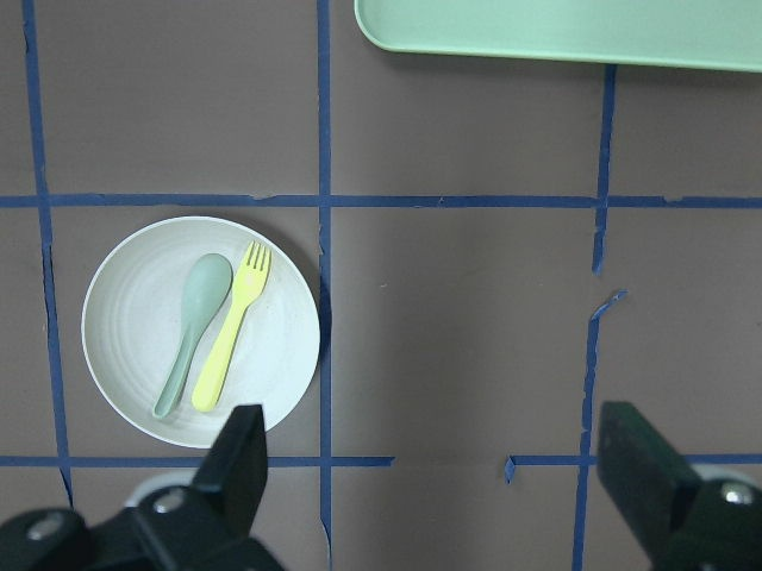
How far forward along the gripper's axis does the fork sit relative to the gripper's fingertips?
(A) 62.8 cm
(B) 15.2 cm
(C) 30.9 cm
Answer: (C)
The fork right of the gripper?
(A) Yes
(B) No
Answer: (B)
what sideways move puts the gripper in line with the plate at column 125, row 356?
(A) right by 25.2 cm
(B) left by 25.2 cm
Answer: (B)
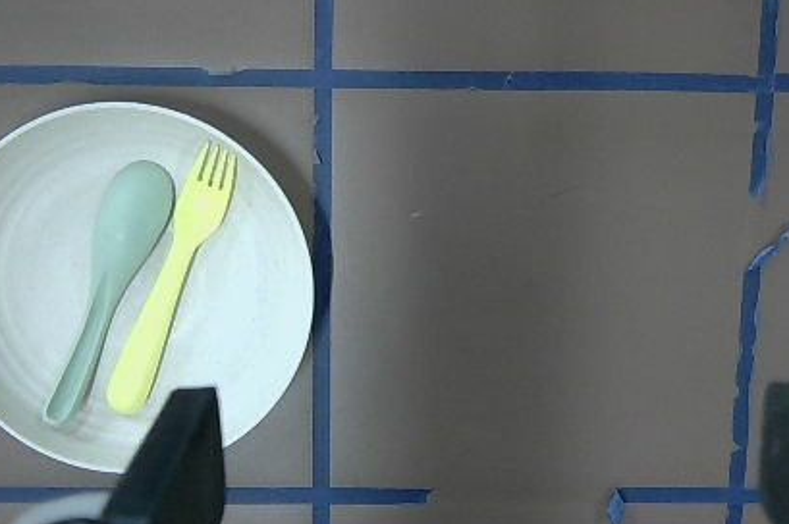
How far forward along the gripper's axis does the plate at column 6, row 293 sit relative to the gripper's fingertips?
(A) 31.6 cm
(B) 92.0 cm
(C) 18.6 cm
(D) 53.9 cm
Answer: (A)
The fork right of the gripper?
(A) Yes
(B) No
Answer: (B)
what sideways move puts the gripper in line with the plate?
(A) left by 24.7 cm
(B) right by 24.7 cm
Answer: (A)
